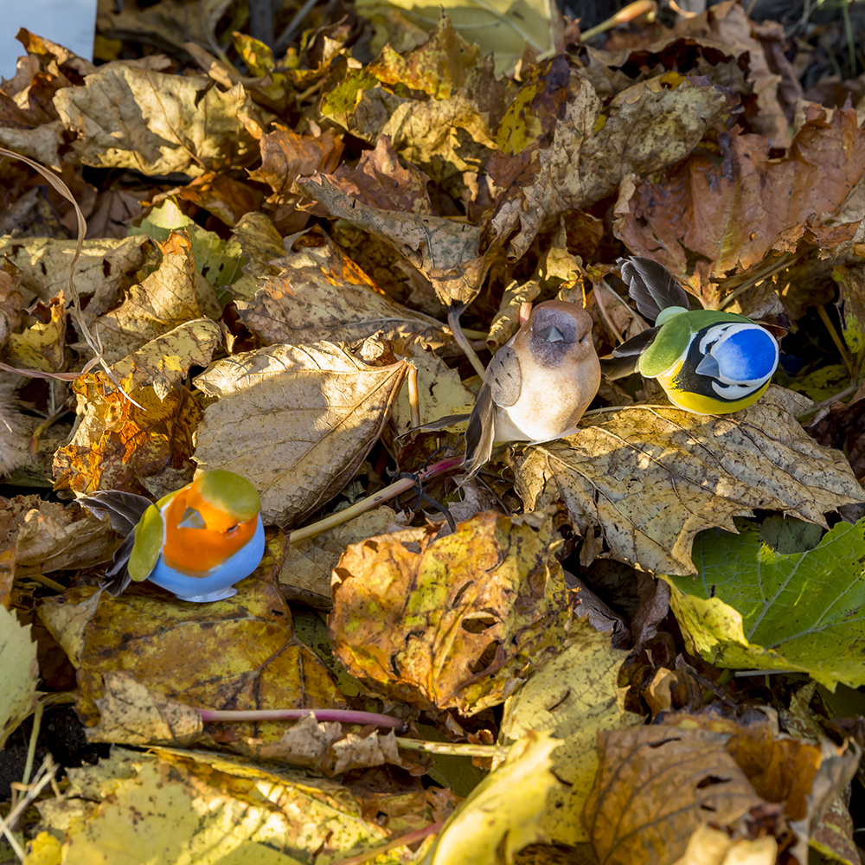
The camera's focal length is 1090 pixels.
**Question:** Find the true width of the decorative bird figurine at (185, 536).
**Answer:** Roughly 34 mm.

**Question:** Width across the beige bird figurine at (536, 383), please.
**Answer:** Roughly 35 mm.

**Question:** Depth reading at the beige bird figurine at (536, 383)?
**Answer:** Roughly 354 mm.

